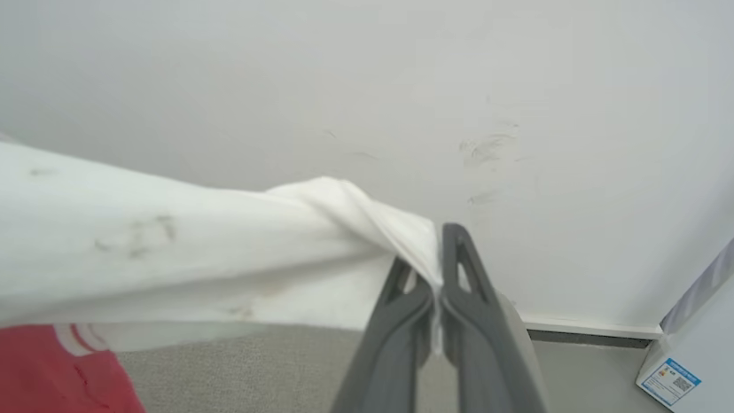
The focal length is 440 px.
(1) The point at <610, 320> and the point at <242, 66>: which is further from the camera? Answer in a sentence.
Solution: As for the point at <610, 320> and the point at <242, 66>, the farther away is the point at <610, 320>.
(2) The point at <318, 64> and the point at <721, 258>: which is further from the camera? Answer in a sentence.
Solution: As for the point at <318, 64> and the point at <721, 258>, the farther away is the point at <721, 258>.
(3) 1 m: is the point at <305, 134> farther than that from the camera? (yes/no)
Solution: no
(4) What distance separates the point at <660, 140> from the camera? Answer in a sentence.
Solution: Seen from the camera, the point at <660, 140> lies at a depth of 0.611 m.
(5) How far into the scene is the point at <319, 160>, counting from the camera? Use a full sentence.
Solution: The camera's distance to the point at <319, 160> comes out to 0.678 m.
